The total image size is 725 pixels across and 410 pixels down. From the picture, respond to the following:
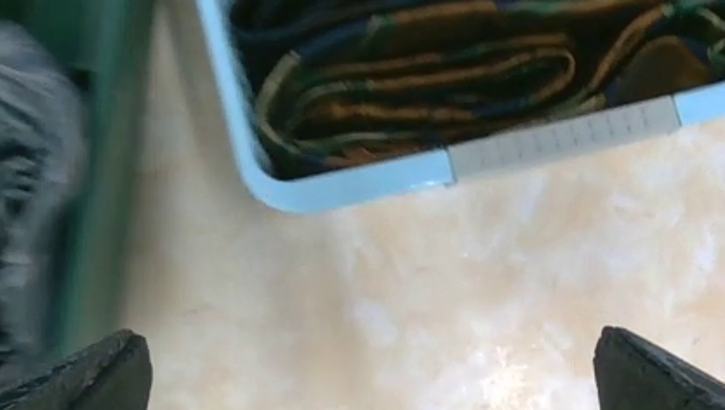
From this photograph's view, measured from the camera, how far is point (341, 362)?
315 mm

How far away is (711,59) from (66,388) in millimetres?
251

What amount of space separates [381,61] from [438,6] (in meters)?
0.03

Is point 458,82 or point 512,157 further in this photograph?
point 458,82

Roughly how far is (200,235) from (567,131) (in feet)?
0.52

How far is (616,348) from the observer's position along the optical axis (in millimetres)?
136

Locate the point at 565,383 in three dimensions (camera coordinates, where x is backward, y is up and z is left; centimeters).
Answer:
(-31.7, -7.7, -8.8)

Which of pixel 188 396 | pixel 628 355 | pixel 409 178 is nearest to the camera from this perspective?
pixel 628 355

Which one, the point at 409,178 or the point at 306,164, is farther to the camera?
the point at 306,164

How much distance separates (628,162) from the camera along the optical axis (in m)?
0.33

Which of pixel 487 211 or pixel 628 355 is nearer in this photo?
pixel 628 355

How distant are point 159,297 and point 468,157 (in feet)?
0.49

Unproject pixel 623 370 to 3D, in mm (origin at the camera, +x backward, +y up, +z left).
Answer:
(-131, -30, -47)

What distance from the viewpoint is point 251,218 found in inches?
12.72

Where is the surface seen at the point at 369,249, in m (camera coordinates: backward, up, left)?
(-0.323, -0.019, -0.003)

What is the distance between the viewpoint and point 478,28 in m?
0.27

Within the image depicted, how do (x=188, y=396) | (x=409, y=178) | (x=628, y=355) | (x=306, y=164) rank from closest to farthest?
1. (x=628, y=355)
2. (x=409, y=178)
3. (x=306, y=164)
4. (x=188, y=396)

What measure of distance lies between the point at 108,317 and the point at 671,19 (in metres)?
0.24

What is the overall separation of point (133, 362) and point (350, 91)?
0.538 ft

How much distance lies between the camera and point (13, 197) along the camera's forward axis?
0.25 meters

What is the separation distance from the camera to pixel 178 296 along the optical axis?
1.039ft

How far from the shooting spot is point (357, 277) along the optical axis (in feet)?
1.05

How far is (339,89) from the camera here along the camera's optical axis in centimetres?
28.0
